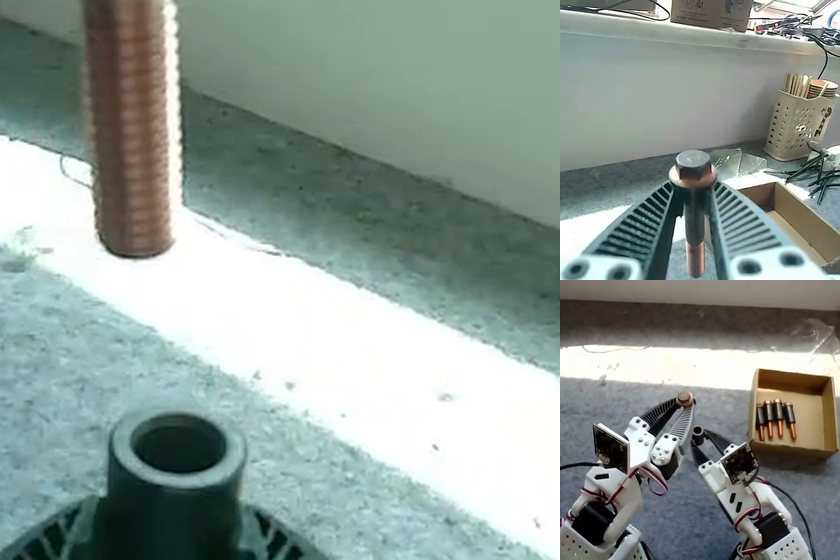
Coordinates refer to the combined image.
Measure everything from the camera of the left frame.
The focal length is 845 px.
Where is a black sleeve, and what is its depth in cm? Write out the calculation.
Location: (177, 512)
Opposite edges: (104, 531), (239, 544)
Apparent span = sqrt((239 - 104)^2 + (544 - 531)^2) = 136 px
Real span ≈ 1.8 cm
Distance from the camera = focal length * real span / apparent span = 845 * 1.8 / 136 = 11.2 cm
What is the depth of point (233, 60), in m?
0.52
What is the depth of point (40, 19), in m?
0.60
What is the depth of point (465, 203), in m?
0.46
